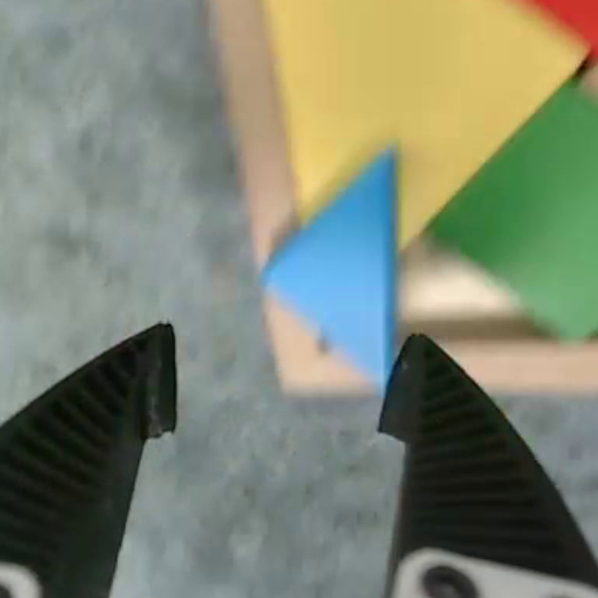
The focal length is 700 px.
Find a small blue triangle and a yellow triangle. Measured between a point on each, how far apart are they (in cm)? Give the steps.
Small blue triangle: pixel (346, 268), depth ≈ 13.5 cm
Yellow triangle: pixel (398, 37), depth ≈ 12.1 cm
Offset in the image plane ≈ 4.1 cm
Depth offset = 13.5 − 12.1 = 1.4 cm
Total distance = √(offset in the image plane² + depth offset²) = √(4.1² + 1.4²) = 4.3 cm
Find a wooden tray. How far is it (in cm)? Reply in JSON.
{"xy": [228, 50], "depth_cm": 13.2}
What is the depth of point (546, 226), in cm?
12.6
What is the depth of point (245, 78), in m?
0.133
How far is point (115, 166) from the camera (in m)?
0.156
